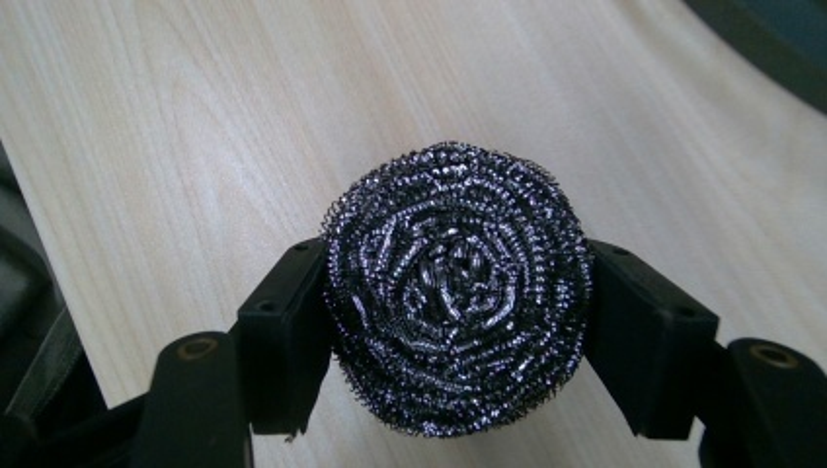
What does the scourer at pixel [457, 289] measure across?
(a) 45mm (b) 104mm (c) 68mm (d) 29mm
a
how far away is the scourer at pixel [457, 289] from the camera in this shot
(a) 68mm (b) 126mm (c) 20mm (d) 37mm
a
